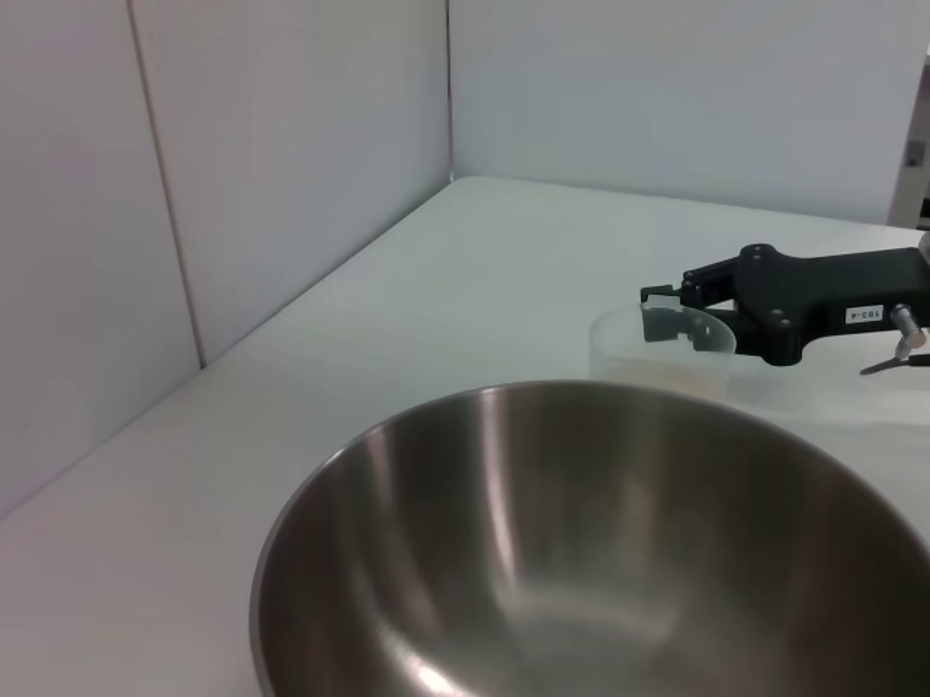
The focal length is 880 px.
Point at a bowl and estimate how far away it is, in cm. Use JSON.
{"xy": [581, 552], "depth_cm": 38.2}
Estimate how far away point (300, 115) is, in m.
0.612
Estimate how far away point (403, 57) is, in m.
0.732
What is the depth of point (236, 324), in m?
0.593
